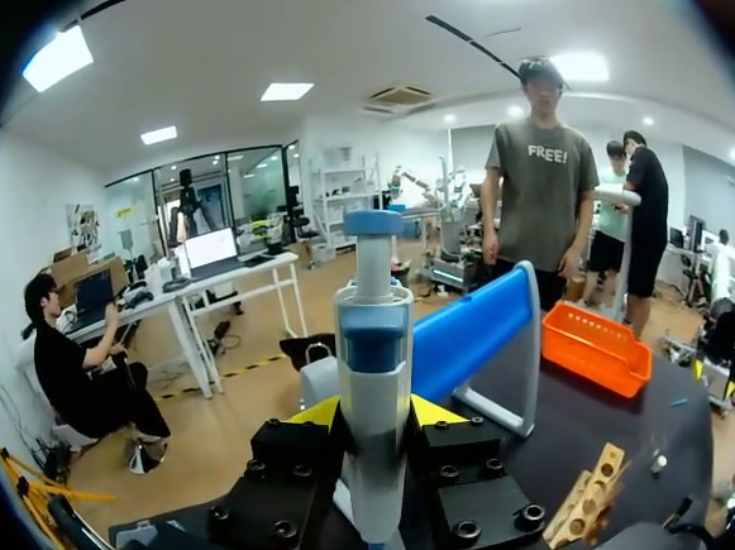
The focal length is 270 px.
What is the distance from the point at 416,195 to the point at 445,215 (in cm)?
234.8

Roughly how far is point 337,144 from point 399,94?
150.6cm

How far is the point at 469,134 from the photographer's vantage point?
206.28 inches

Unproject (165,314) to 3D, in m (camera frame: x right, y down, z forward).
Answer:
(-2.676, 0.453, 2.781)

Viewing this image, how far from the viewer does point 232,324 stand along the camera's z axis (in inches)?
96.15

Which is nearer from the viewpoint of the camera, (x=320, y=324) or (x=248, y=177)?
(x=320, y=324)

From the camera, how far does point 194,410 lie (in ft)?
4.294

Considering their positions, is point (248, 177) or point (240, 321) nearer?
point (240, 321)

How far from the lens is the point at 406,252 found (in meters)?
4.363

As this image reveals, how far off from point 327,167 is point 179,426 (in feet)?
14.109

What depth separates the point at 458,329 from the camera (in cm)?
20.5

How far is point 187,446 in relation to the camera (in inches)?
40.48

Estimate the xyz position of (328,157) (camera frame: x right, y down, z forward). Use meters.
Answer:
(-0.683, -2.062, 4.341)

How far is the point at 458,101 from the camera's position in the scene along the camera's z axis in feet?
11.398

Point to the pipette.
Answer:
(373, 398)

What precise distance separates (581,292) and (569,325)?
2.183 m

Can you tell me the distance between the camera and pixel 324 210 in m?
4.326

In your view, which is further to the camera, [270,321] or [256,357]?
[270,321]
